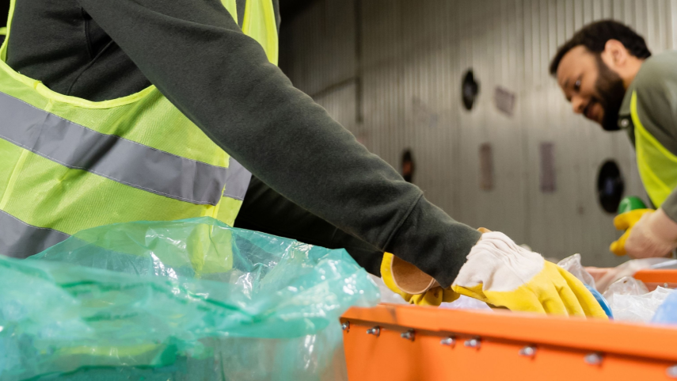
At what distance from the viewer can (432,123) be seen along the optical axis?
5.41 meters

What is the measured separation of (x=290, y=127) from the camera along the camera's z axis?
2.24 ft

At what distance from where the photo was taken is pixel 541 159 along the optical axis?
433 cm

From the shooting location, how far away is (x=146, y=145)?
84cm

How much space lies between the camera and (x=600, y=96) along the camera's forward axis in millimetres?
2659

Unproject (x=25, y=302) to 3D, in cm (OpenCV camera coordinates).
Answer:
(-27, 10, 49)

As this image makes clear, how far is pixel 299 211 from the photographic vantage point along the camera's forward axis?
1278 millimetres

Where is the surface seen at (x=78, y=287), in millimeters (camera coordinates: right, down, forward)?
(-227, 84, 501)

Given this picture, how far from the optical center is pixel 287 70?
26.8 feet

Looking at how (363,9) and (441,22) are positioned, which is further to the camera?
(363,9)

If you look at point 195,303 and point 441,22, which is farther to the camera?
point 441,22

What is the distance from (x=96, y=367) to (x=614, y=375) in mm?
473

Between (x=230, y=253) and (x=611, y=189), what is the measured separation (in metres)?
3.60

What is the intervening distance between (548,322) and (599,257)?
3.70m

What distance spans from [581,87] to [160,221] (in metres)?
2.40

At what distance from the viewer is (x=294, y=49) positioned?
26.1ft

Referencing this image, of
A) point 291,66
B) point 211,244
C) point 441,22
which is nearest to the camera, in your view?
point 211,244

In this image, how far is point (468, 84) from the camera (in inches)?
197

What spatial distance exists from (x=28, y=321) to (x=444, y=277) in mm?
468

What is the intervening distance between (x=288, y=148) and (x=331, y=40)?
6.58 m

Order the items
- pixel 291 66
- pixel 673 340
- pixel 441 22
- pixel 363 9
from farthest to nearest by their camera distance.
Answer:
pixel 291 66 > pixel 363 9 > pixel 441 22 > pixel 673 340

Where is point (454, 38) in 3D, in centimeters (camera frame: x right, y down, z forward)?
(102, -134, 513)

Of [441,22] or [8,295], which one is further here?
[441,22]
